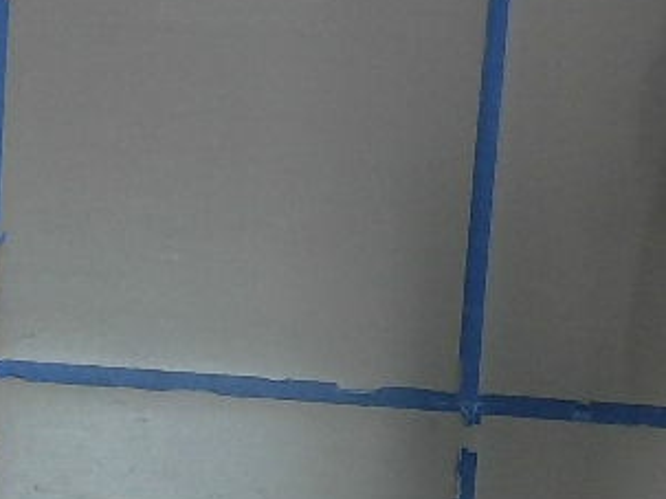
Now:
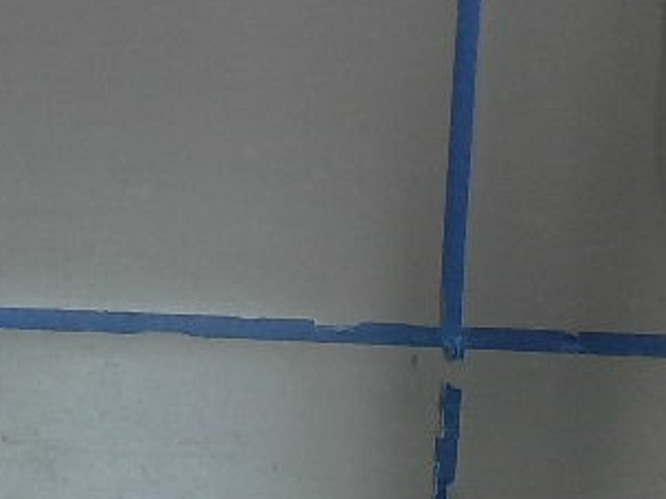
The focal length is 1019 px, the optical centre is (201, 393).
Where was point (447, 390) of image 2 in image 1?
[463, 453]
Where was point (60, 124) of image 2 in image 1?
[100, 190]
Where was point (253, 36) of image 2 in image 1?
[286, 113]
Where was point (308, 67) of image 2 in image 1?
[337, 143]
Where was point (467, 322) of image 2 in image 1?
[483, 388]
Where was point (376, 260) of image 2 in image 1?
[398, 327]
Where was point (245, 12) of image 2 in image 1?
[278, 90]
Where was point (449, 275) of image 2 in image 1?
[468, 344]
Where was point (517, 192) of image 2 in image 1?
[534, 266]
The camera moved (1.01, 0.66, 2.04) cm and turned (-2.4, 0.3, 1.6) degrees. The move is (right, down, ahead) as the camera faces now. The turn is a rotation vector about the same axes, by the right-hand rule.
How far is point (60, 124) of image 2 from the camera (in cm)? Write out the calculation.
Match in image 1: (100, 190)
Lens distortion: small
With the camera's turn undone = (100, 190) rotated by (2.4, -0.3, -1.6) degrees = (87, 148)
Disparity in x = 87 − 60 = 27 px
Pixels from centre = 87 − 201 = -114 px
Depth = (focal length × move right − pixels from centre × move ahead) ÷ disparity = (1019 × 1.01 − (-114) × 2.04) ÷ 27 = (1029.19 − (-232.56)) ÷ 27 = 1261.75 ÷ 27 = 46.7 cm
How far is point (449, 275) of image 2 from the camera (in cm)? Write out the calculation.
Match in image 1: (468, 344)
Lens distortion: small
With the camera's turn undone = (468, 344) rotated by (2.4, -0.3, -1.6) degrees = (461, 294)
Disparity in y = 294 − 275 = 19 px
Pixels from centre = 294 − 393 = -99 px
Depth = (focal length × move down − pixels from centre × move ahead) ÷ disparity = (1019 × 0.66 − (-99) × 2.04) ÷ 19 = (672.54 − (-201.96)) ÷ 19 = 874.5 ÷ 19 = 46.0 cm
